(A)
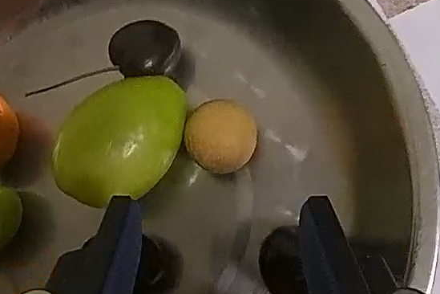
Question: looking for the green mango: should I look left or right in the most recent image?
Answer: left

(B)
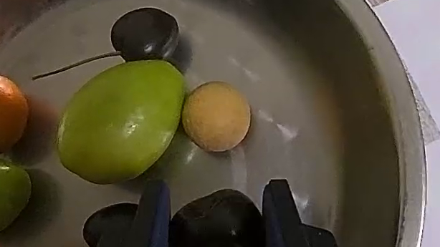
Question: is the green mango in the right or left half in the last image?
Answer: left

